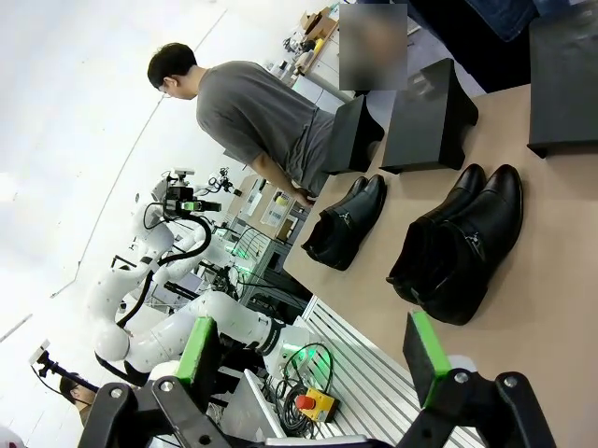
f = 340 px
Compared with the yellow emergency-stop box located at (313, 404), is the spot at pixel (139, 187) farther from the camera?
yes
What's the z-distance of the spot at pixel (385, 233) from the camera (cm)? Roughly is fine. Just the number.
76
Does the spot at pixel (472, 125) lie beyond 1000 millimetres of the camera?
no
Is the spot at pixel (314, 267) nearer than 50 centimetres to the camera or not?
no
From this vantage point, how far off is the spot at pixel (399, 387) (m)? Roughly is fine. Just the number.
0.67
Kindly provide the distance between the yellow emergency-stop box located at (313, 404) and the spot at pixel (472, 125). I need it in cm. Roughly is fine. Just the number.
77
